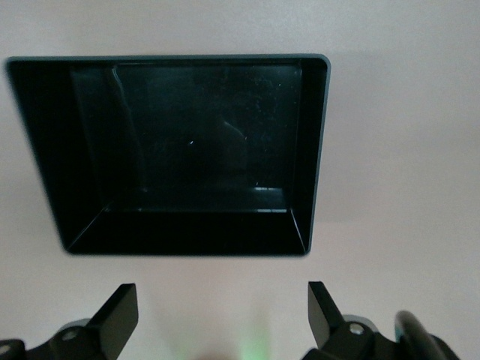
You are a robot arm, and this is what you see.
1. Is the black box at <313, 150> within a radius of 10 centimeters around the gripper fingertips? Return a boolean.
False
